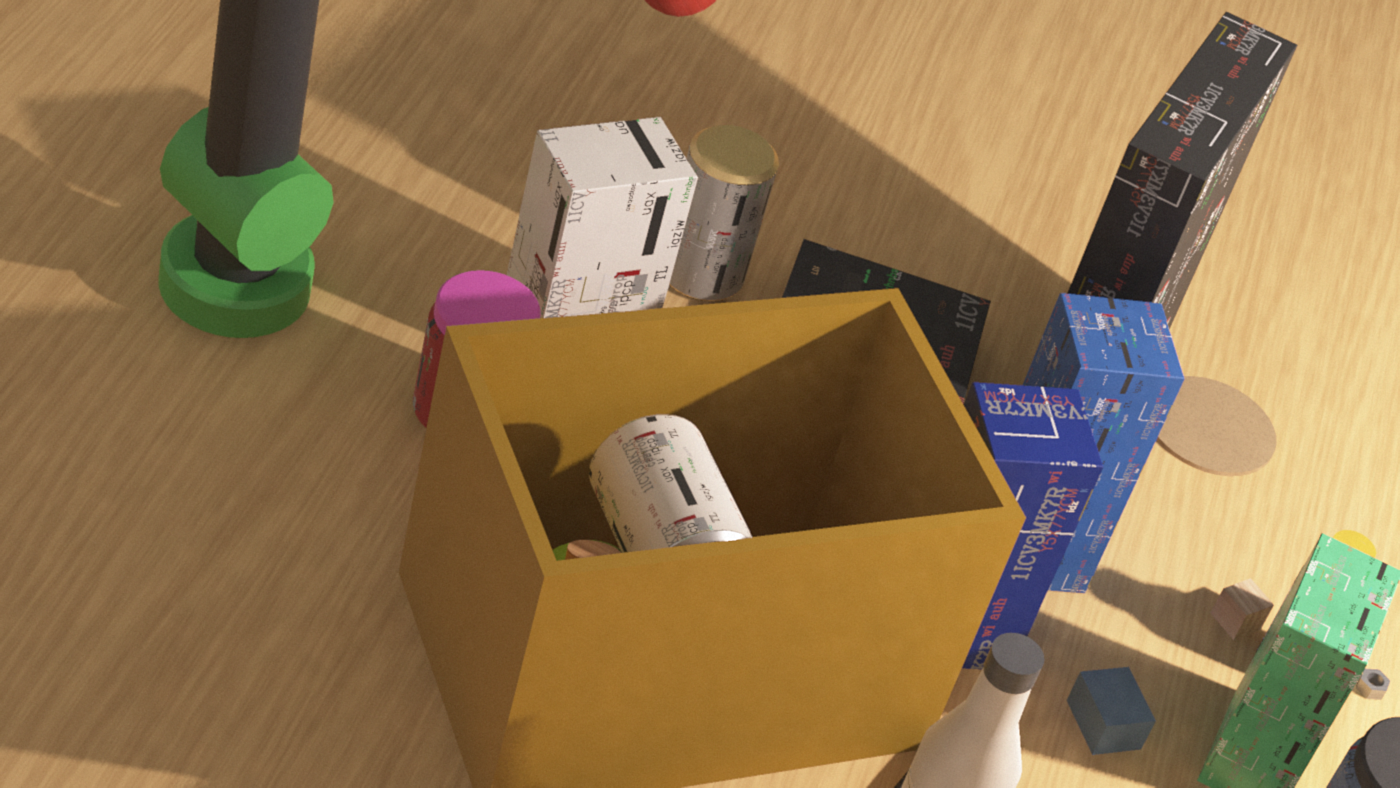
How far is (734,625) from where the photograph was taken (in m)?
1.524

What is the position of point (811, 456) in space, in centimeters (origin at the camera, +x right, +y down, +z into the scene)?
(7.4, 4.2, 174.9)

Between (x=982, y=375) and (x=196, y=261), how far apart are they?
58.5cm

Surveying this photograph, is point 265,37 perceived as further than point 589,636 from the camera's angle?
Yes

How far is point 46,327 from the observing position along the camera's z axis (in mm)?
1799

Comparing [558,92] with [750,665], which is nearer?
[750,665]

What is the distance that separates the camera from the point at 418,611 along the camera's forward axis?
1.671 meters

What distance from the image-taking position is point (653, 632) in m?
1.502

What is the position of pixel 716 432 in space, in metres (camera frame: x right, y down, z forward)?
(0.011, 0.025, 1.698)

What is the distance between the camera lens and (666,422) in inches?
62.73

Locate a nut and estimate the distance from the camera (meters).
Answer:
(1376, 680), 1.818 meters

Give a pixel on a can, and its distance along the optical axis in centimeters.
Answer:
[723, 211], 189.8 centimeters

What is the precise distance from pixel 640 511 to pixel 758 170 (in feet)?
1.366

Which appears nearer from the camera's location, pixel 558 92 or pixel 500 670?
pixel 500 670

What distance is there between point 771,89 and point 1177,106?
497mm

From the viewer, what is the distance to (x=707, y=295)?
1.954m

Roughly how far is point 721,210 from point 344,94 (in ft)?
1.132

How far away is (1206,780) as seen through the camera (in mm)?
1717

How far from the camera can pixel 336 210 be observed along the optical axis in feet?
6.396
